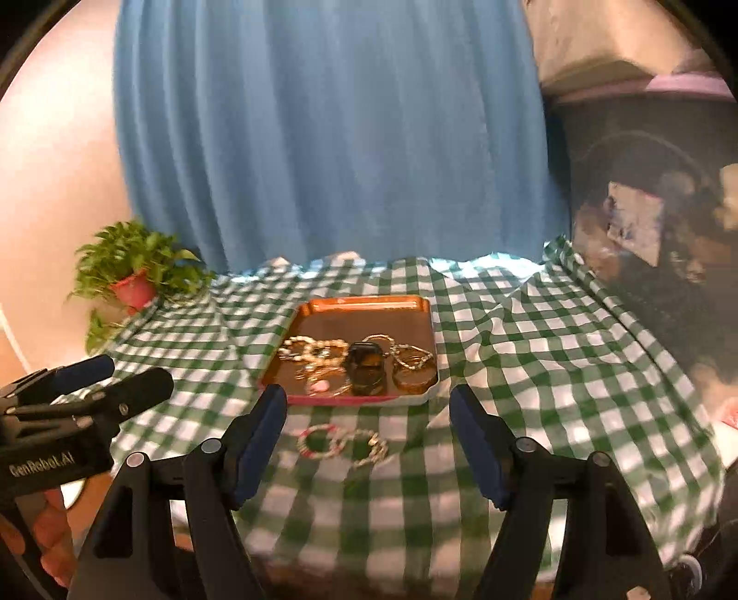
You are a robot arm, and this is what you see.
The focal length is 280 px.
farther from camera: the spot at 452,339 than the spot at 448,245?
No.
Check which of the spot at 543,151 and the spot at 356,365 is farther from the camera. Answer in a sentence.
Between the spot at 543,151 and the spot at 356,365, the one lying at greater depth is the spot at 543,151.
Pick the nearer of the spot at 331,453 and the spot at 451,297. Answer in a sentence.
Between the spot at 451,297 and the spot at 331,453, the nearer to the camera turns out to be the spot at 331,453.
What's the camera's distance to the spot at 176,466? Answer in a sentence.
The depth of the spot at 176,466 is 6.2 cm.
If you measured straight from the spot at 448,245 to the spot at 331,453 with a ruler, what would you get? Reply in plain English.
Straight-line distance, the spot at 448,245 to the spot at 331,453: 51.3 cm.
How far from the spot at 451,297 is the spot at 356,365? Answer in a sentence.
The distance of the spot at 356,365 from the spot at 451,297 is about 25.9 cm.
